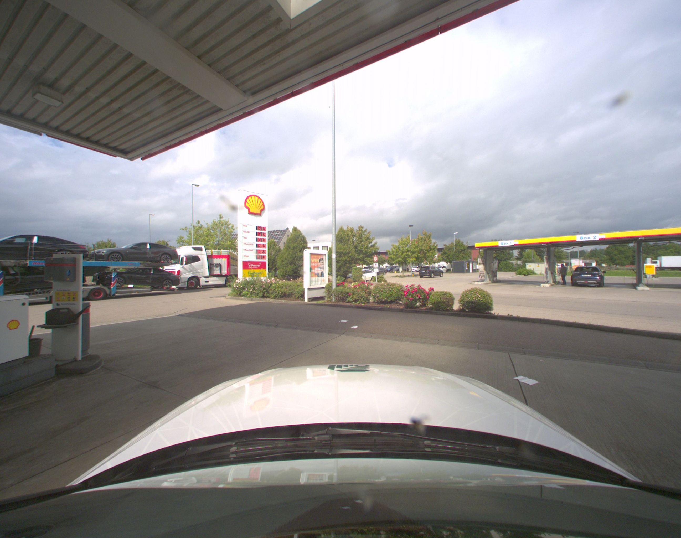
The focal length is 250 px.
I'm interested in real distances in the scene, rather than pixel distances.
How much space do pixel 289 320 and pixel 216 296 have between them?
40.5 feet

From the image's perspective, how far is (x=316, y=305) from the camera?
1138 centimetres

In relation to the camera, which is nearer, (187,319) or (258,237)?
(187,319)

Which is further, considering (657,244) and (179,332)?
(657,244)

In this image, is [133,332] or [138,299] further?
[138,299]

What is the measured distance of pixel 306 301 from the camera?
39.3ft

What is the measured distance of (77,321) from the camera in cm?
421

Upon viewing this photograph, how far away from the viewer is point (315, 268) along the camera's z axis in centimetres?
1353

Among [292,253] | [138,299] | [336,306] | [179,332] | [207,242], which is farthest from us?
[207,242]

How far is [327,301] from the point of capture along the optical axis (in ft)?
42.6

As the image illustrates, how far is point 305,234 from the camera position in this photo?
1355 inches

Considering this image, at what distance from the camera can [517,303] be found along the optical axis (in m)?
11.8

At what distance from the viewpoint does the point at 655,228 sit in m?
16.3

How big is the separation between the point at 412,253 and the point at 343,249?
1708cm

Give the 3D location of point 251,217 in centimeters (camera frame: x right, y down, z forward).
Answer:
(-646, -342, 1759)

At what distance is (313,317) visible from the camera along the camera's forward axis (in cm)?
859

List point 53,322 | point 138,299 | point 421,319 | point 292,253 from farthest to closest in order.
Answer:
1. point 292,253
2. point 138,299
3. point 421,319
4. point 53,322

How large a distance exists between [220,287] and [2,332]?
2382 centimetres

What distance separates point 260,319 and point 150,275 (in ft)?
46.0

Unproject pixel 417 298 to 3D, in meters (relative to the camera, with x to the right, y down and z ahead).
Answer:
(2.68, 1.11, 9.39)

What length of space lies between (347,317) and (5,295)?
6936mm

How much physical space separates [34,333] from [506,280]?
33.2 metres

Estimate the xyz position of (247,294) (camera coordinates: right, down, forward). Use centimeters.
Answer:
(-570, 153, 1490)
